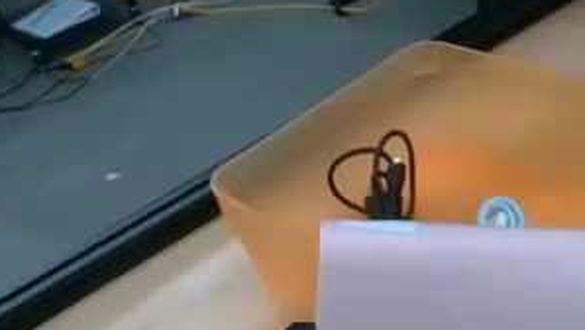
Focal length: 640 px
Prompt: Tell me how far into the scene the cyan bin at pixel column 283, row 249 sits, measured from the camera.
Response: I can't spot any cyan bin.

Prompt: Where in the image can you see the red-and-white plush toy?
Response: I can't answer that: there isn't a red-and-white plush toy in the photo.

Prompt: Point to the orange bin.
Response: column 564, row 177

